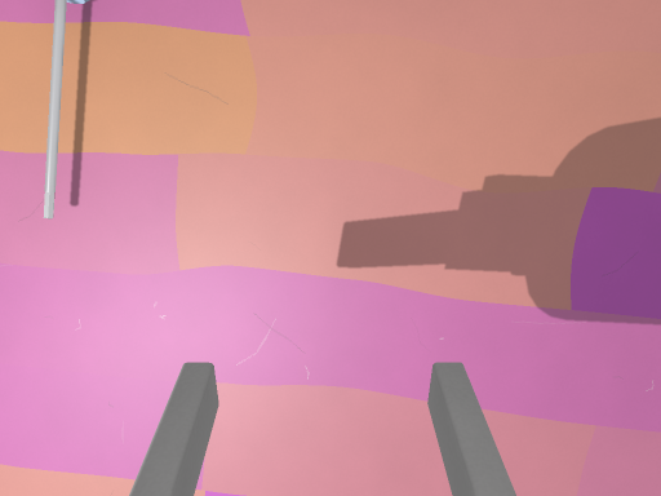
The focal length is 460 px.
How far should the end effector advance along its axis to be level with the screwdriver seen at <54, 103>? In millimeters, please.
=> 84 millimeters
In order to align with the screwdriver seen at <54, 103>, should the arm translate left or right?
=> Left
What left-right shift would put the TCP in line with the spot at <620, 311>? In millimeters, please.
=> 114 millimeters to the right
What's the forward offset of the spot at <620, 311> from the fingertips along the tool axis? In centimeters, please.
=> 5.6 centimeters
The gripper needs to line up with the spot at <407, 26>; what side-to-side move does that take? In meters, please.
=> 0.031 meters to the right
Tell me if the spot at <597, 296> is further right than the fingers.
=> Yes
